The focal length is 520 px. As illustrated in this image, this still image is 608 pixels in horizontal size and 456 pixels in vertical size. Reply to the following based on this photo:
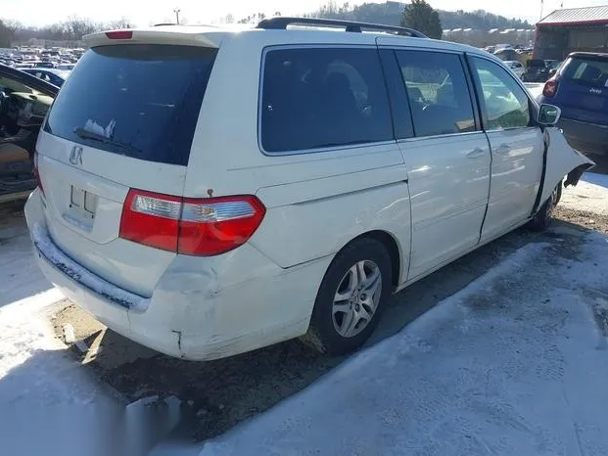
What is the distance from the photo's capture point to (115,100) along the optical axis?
2.63 m

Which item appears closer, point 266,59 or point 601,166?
point 266,59

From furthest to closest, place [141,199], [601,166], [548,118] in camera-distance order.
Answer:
[601,166] → [548,118] → [141,199]

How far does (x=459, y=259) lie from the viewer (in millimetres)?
4674

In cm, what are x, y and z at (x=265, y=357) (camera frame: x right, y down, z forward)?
(-23, 79, 318)

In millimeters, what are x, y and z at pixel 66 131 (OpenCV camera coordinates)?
(-1299, -527, 2859)

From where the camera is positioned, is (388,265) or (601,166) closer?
(388,265)

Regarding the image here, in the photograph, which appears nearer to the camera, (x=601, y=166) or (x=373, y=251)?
(x=373, y=251)

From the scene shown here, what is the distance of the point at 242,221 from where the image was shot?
7.56ft

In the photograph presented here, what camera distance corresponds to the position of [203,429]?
8.52 feet

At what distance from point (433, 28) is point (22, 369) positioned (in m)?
37.8

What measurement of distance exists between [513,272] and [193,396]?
9.37 feet

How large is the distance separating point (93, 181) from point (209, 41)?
865 mm

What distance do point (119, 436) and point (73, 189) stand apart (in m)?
1.26

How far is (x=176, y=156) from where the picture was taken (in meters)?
2.27

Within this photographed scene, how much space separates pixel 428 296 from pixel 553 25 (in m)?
33.0

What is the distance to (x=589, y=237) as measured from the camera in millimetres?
5236

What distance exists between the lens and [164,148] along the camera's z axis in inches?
91.1

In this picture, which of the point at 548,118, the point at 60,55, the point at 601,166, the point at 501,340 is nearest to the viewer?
the point at 501,340

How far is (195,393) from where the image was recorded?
2.85 m

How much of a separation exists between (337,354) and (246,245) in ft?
3.74

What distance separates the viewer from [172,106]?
7.80 feet

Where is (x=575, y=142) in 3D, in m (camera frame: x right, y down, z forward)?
(4.42, -1.40, 8.53)
